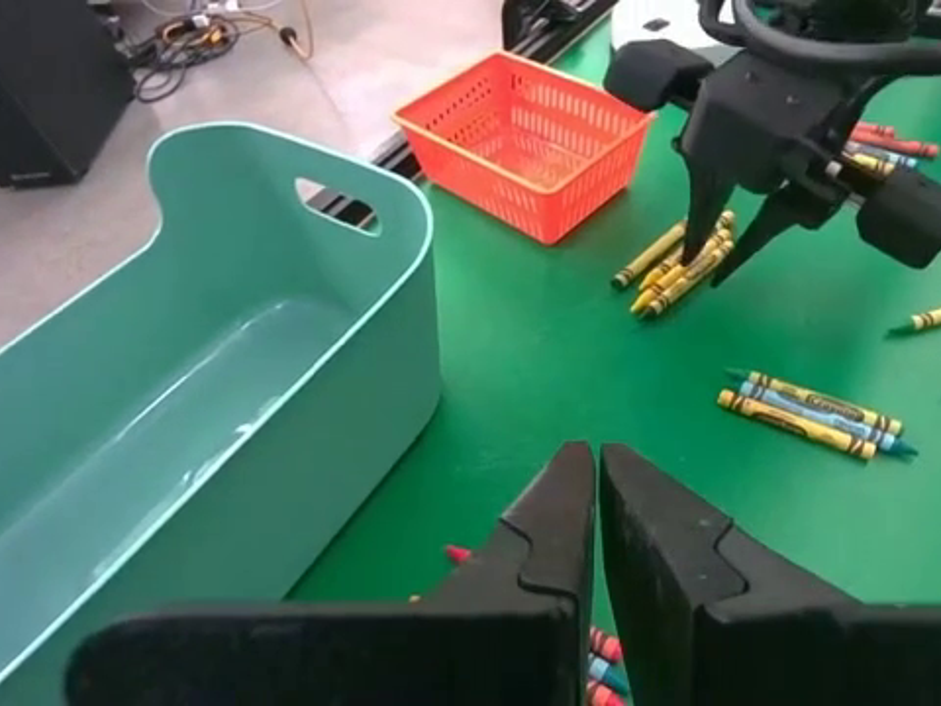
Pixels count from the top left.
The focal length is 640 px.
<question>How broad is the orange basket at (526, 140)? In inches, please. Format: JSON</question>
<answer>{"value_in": 6}</answer>
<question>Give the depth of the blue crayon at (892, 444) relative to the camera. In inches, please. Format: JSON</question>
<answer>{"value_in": 12}</answer>
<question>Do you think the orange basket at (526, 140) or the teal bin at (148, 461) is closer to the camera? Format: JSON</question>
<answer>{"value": "teal bin"}</answer>
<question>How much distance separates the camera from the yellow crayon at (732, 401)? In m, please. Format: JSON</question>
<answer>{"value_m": 0.33}</answer>
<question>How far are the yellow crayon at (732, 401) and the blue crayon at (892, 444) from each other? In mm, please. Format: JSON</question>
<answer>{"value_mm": 79}</answer>
